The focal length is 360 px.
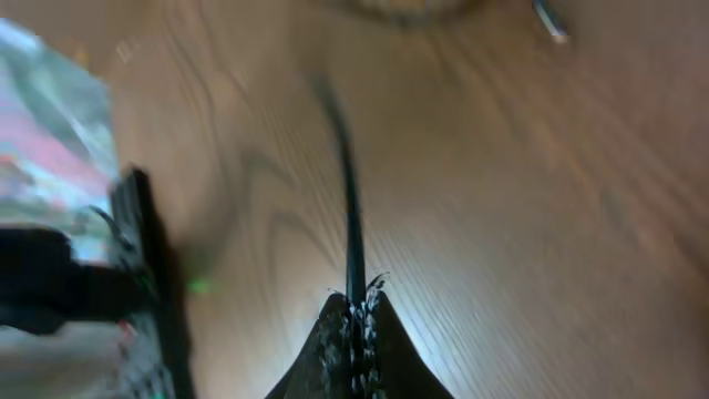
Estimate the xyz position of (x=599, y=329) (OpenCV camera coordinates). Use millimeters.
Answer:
(149, 79, 213)

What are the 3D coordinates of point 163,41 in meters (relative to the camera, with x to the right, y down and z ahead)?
(-0.337, -0.280, 0.640)

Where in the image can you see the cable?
(353,211)

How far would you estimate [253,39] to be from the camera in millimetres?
494

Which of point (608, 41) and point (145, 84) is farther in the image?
point (145, 84)

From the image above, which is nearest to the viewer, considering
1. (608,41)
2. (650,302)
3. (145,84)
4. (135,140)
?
(650,302)

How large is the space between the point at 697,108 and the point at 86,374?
0.578 metres

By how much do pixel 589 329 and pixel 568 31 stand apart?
0.719 ft

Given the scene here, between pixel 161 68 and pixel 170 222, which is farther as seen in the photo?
pixel 161 68

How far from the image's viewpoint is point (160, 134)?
546 millimetres

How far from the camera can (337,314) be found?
0.080m

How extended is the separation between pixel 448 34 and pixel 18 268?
1.394 feet

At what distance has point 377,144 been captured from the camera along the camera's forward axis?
1.101 ft

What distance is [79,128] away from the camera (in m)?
0.820

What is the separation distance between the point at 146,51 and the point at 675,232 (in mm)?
786

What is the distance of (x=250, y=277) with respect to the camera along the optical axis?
36.5cm

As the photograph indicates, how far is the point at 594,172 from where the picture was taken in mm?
239

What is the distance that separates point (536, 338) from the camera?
0.228 m
